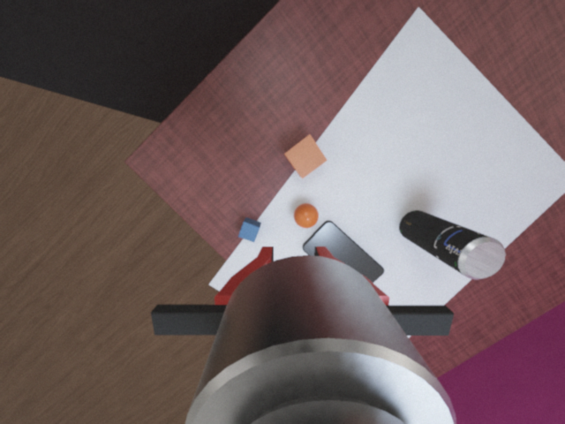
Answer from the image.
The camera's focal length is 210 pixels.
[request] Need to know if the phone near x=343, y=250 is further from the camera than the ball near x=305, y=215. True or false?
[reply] True
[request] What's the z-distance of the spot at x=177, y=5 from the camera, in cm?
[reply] 36.6
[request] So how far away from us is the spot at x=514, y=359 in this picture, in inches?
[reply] 20.1
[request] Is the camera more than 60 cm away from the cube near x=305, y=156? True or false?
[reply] False
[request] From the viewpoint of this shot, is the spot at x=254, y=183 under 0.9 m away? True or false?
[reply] True
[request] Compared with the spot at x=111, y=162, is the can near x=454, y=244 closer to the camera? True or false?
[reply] True
